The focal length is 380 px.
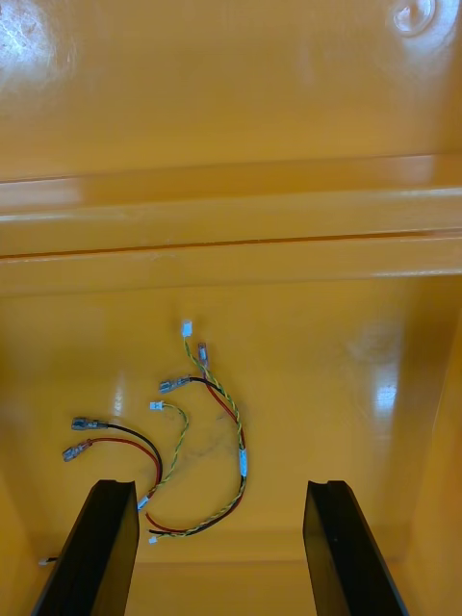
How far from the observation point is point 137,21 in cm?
15.5

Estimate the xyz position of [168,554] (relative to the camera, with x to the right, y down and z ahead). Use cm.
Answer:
(-4.4, 20.0, 30.4)

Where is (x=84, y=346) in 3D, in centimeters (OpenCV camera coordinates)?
(-8.1, 2.2, 22.1)

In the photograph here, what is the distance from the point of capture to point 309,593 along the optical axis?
28.8 cm

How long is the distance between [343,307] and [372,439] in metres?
0.102

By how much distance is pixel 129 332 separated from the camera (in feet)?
0.712

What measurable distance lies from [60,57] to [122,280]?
0.106m

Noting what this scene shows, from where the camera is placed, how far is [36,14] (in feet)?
0.506

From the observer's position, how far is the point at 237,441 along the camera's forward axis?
0.823ft

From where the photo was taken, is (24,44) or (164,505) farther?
(164,505)

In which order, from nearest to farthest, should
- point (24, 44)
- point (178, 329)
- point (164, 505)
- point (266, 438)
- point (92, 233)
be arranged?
point (92, 233)
point (24, 44)
point (178, 329)
point (266, 438)
point (164, 505)

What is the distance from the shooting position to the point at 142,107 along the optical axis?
0.169 metres

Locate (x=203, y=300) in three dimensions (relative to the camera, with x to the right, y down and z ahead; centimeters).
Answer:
(-1.0, -0.4, 20.8)

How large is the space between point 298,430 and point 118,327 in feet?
0.434

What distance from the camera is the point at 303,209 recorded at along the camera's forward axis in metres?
0.126

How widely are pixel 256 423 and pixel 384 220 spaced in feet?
0.524

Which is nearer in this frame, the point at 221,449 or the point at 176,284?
the point at 176,284

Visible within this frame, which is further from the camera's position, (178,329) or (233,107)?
(178,329)

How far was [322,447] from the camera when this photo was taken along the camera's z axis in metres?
0.253

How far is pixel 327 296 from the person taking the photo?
0.680ft

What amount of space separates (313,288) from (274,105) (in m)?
0.091

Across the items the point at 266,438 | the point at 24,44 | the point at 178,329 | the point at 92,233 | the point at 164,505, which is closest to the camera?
the point at 92,233

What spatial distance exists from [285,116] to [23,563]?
36.3 cm
